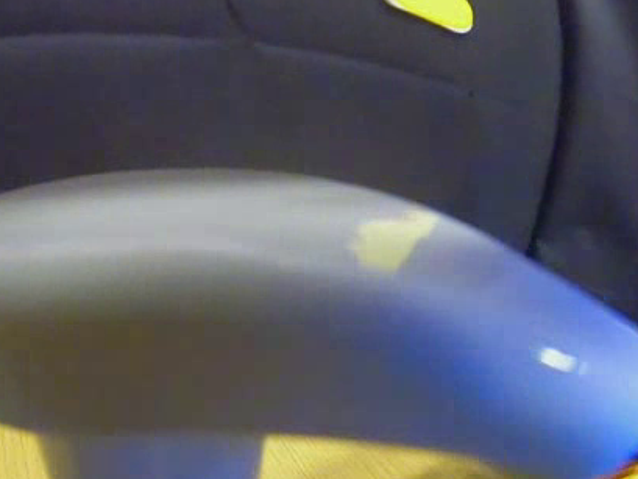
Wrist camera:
Ranking the surface at (326, 60) and the surface at (100, 49) by depth, the farther comes out as the surface at (326, 60).
